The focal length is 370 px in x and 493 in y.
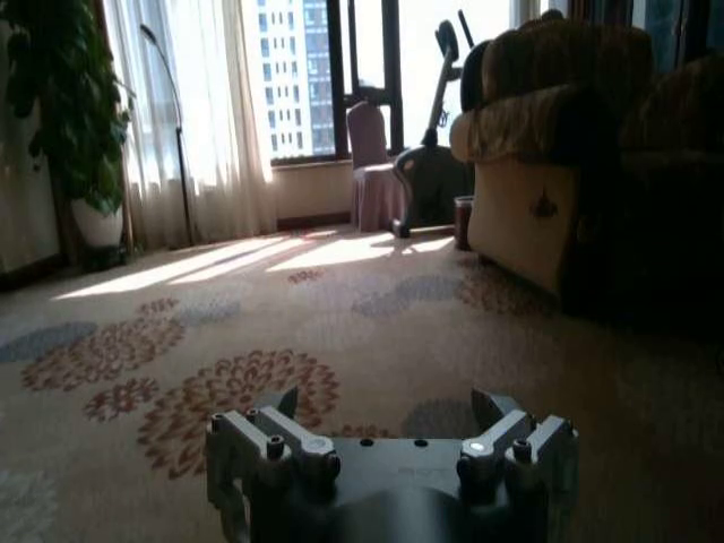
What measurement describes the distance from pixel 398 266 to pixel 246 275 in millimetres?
975

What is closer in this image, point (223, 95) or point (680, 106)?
point (680, 106)

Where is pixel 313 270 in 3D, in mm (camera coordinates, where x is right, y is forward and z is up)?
(-335, 2343, 21)

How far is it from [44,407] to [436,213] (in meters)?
2.655

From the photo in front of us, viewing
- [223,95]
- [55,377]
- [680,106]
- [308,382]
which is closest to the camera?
[308,382]

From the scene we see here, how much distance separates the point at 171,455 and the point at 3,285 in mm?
2587

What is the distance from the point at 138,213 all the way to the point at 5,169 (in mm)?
959

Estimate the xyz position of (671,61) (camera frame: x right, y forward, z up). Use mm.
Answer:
(2440, 2932, 1281)

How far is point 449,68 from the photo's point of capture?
3.060 metres

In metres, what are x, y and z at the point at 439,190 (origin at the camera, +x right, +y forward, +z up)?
(0.617, 3.123, 0.538)

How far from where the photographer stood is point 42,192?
2.901 metres

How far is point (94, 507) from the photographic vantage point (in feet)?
2.607

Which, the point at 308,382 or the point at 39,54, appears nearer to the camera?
the point at 308,382

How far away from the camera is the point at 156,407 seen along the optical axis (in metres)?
1.118

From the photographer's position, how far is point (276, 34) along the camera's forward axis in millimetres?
3602

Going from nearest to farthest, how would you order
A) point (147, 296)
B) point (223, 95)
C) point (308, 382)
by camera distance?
point (308, 382) < point (147, 296) < point (223, 95)

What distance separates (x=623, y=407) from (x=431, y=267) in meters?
1.319

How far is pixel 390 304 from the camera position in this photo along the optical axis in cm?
173.6

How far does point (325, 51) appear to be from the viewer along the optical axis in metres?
3.754

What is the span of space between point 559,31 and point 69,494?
2.427 meters

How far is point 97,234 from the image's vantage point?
2.789 metres

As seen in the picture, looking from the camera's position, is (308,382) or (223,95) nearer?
(308,382)

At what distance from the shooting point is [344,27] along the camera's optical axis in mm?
3727
